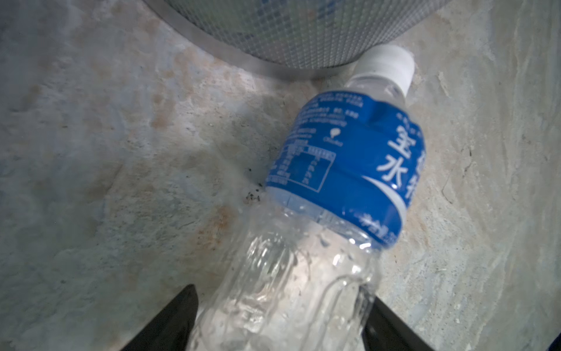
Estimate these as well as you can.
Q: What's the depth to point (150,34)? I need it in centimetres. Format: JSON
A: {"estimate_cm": 10.1}
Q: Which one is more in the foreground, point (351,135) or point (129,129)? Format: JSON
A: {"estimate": "point (351,135)"}
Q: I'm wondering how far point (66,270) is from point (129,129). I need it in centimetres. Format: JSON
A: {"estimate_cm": 6.8}
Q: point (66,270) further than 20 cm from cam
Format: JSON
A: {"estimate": false}
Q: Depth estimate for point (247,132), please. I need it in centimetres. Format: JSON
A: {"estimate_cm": 11.8}
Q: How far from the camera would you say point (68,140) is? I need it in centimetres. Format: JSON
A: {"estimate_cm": 9.1}
